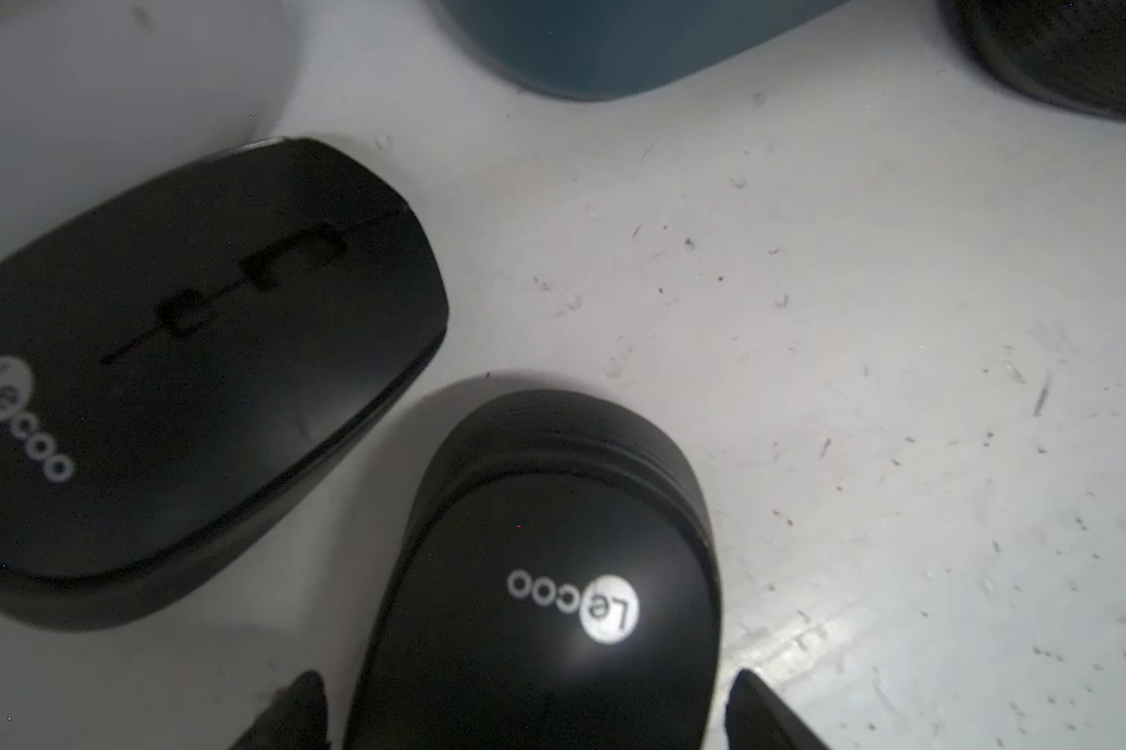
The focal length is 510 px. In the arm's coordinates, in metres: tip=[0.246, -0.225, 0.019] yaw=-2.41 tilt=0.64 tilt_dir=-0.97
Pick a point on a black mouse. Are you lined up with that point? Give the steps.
Black mouse: at (548, 630)
Going straight down, the gripper lands at: (523, 694)
Error right in the image ≈ 0.001 m
Error up in the image ≈ 0.015 m
Image right, in the arm's axes = (cos(yaw), sin(yaw)) = (cos(-2.41), sin(-2.41)) = (-0.744, -0.668)
Image up, in the arm's axes = (-sin(yaw), cos(yaw)) = (0.668, -0.744)
Move = error right · image right + error up · image up = 0.001 · (-0.744, -0.668) + 0.015 · (0.668, -0.744) = (0.009, -0.012) m
New position = tip + move = (0.246, -0.225) + (0.009, -0.012) = (0.255, -0.237) m
Distance to move = √(0.009² + (-0.012)²) = 0.015 m
Lined up (within 0.02 m)? 0.015 < 0.02, so yes
